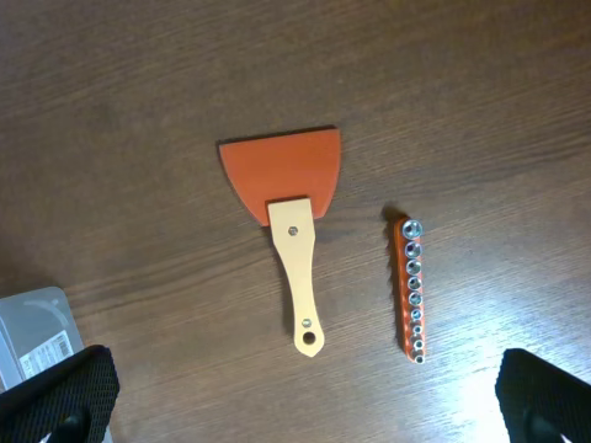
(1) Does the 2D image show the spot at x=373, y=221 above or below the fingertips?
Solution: Above.
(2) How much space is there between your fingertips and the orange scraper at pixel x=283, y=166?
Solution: ~24.3 centimetres.
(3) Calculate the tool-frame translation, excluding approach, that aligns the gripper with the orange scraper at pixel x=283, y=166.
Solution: Left 1.7 centimetres, down 2.4 centimetres.
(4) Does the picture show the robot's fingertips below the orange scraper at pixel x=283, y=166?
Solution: Yes.
